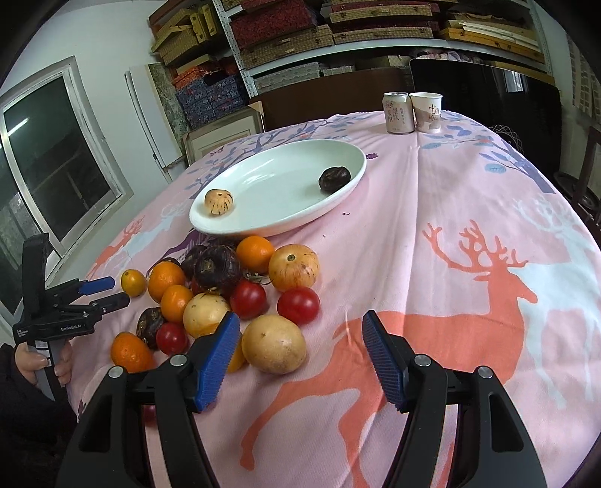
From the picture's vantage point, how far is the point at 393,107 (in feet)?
1.234

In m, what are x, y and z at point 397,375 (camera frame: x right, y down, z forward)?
(0.033, 0.042, 0.068)

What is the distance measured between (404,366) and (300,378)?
0.082 metres

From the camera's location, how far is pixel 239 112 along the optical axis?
1.188 m

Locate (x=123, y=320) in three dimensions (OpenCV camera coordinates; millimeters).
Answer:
(-230, 83, 225)

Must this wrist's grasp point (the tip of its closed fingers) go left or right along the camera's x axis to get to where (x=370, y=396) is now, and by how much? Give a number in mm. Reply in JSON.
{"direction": "right", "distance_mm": 39}

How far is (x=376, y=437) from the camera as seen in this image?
9.2 centimetres

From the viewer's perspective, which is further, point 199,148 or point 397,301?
point 199,148

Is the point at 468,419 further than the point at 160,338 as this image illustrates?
No

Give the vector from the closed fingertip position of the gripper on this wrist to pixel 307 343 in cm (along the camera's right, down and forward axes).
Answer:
(0.2, 2.3, 2.2)

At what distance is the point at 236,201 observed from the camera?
0.342 meters

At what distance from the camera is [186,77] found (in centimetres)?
114.3

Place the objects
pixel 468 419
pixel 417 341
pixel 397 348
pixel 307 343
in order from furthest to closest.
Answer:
pixel 307 343, pixel 417 341, pixel 397 348, pixel 468 419

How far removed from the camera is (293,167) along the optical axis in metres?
0.373

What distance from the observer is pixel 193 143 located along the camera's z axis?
136.5cm

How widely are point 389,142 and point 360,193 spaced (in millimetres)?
207

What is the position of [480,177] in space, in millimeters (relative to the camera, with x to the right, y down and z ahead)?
(229, -100, 218)

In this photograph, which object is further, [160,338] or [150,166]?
[150,166]

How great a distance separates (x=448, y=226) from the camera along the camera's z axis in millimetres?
188

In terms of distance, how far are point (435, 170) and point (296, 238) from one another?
0.211 meters

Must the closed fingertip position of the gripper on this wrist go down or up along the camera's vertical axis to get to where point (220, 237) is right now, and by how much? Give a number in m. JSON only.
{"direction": "up", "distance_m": 0.056}

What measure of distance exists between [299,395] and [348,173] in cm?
23.7

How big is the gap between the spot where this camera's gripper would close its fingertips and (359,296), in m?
0.057

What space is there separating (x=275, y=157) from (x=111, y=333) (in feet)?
1.282

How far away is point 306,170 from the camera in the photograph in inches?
13.95

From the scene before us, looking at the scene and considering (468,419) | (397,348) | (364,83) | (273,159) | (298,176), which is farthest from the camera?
(364,83)

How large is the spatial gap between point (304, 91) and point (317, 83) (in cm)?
8.9
